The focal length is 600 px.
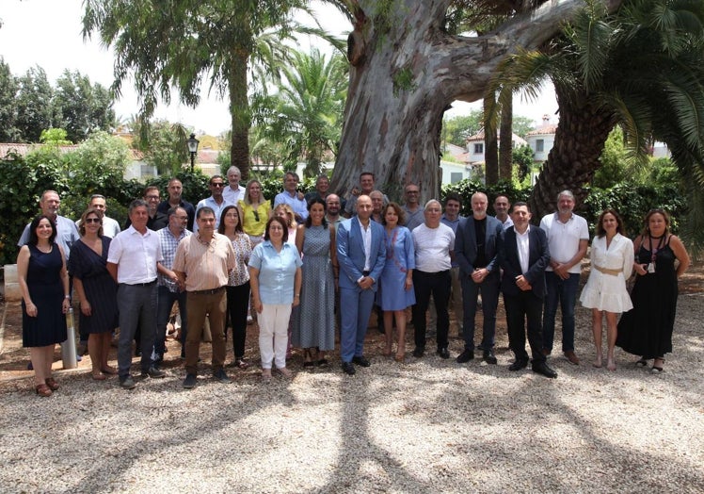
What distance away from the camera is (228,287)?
20.5ft

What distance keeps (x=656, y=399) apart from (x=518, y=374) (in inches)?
49.9

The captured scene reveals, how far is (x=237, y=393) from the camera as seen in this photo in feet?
18.3

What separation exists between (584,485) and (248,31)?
718 cm

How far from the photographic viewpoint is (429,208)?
21.6 ft

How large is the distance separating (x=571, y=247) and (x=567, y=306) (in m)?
0.66

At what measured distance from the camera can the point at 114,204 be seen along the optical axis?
10.1 meters

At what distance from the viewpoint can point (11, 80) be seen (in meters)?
39.7

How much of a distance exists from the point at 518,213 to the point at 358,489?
3374 mm

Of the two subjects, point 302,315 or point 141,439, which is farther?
point 302,315

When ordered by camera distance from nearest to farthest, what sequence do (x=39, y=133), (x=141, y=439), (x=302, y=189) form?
(x=141, y=439)
(x=302, y=189)
(x=39, y=133)

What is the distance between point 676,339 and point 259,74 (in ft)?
23.6

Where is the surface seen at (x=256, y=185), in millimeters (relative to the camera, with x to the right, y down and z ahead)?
(-1192, -769, 7434)

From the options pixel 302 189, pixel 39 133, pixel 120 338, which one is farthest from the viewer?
pixel 39 133

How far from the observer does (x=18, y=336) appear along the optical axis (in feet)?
26.9

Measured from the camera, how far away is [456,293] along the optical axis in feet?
26.3

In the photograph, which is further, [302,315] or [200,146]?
[200,146]

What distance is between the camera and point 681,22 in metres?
8.41

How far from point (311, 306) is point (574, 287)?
9.40 ft

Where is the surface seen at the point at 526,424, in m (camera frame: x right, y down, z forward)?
(1.41, 1.44, 4.82)

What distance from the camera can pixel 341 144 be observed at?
10.1 metres

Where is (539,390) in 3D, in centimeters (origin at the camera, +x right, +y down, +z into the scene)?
(177, 135, 562)

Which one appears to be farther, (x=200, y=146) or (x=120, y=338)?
(x=200, y=146)
